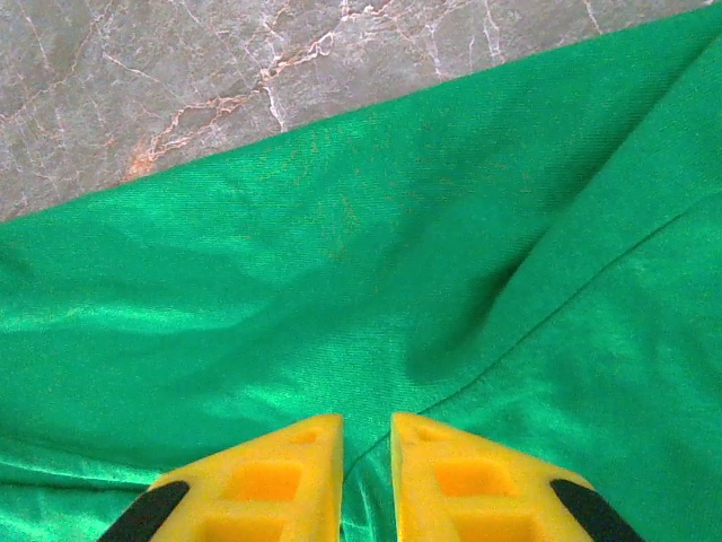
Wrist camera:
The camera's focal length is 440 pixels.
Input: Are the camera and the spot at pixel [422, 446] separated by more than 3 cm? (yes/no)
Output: yes
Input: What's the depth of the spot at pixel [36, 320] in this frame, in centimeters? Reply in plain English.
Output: In this image, the depth of the spot at pixel [36, 320] is roughly 17.4 cm.
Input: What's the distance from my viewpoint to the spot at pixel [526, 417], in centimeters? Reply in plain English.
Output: From the viewpoint of this photo, the spot at pixel [526, 417] is 11.9 cm away.
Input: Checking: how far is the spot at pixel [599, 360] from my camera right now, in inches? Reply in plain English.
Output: The spot at pixel [599, 360] appears at a camera distance of 4.4 in.
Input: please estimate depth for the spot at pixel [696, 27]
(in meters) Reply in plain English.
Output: The z-distance from the camera to the spot at pixel [696, 27] is 0.101 m.
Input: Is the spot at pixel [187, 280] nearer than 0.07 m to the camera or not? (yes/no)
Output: no
